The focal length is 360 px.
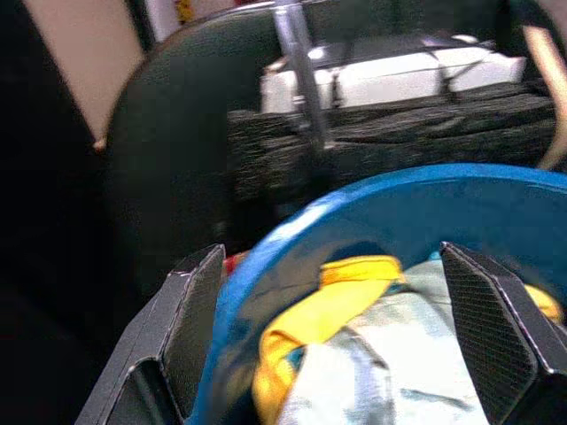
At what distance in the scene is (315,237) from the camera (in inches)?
8.41

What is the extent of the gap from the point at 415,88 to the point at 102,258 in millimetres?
260

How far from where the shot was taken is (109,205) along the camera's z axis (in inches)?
10.83

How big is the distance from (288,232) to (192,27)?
16.5 cm

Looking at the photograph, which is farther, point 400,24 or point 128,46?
point 128,46

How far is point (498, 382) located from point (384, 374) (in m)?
0.149

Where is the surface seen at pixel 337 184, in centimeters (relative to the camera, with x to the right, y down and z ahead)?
(3.1, -1.8, 22.2)

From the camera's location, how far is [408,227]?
0.247 m

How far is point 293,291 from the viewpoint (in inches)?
8.98

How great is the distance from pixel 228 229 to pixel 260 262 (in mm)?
121

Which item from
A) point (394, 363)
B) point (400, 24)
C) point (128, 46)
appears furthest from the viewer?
point (128, 46)

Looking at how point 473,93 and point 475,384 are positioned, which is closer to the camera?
point 475,384

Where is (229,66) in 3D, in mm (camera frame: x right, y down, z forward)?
(-41, -104, 253)

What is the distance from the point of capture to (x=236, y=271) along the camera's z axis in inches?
7.30

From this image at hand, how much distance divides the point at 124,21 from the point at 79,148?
0.722m

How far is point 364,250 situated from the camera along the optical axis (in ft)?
0.817

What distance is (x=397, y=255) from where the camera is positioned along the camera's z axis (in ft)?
0.867

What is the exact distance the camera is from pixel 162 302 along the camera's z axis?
7.5cm

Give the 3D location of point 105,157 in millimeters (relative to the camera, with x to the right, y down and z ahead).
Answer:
(-135, -42, 264)

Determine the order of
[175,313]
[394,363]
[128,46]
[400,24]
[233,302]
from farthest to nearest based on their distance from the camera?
[128,46], [400,24], [394,363], [233,302], [175,313]

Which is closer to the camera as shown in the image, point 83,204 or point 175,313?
point 175,313

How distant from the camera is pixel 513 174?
0.220 metres

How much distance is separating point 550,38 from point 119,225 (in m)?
0.348
